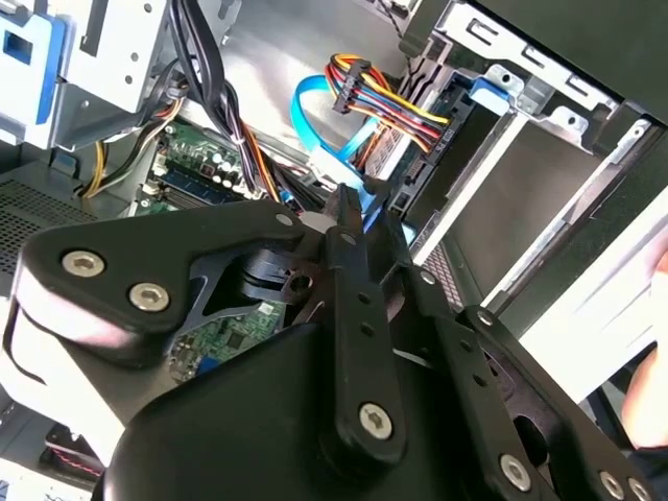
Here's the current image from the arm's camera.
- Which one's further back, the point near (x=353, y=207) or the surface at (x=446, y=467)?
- The point near (x=353, y=207).
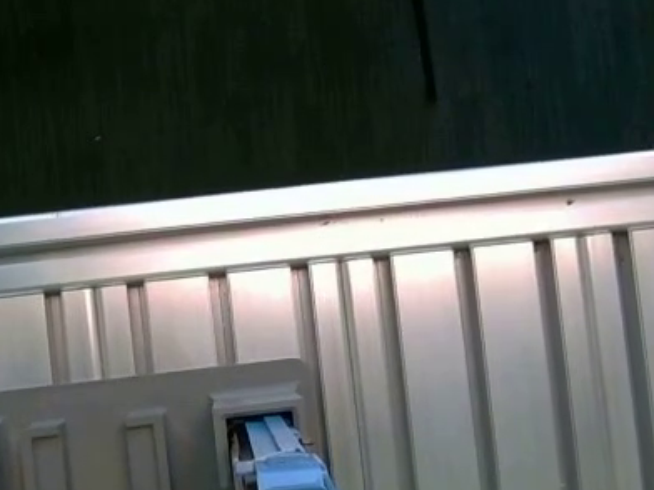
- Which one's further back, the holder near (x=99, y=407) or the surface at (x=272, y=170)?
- The surface at (x=272, y=170).
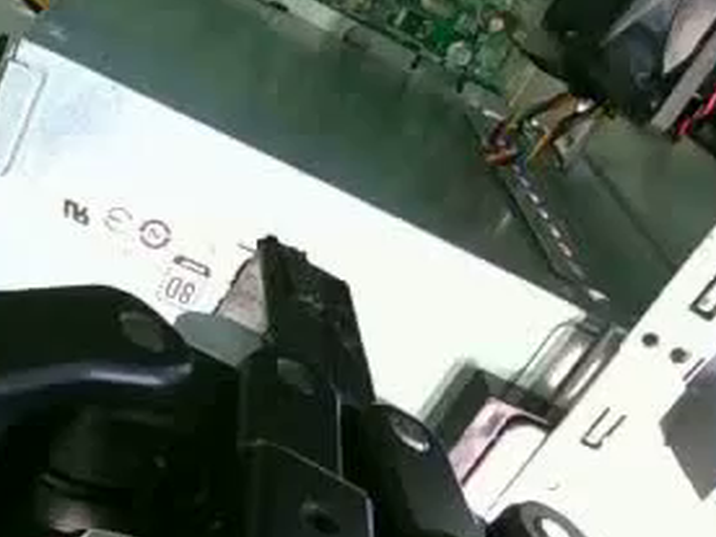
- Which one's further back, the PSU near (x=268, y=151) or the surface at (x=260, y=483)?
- The PSU near (x=268, y=151).
